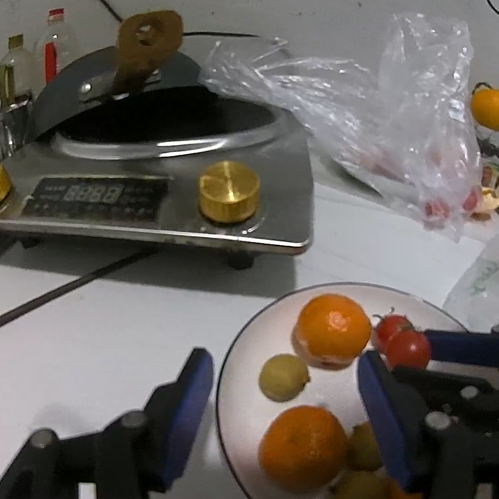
Query: Say the depth of the dark stick at (110, 269). I need it in cm.
Result: 25.2 cm.
Query: How wide is the fruit at (282, 379) where the fingers would close on it in cm?
Result: 2.5 cm.
Query: Which is closest to the camera between the orange at (303, 447) and the white plate at (244, 411)?
Result: The orange.
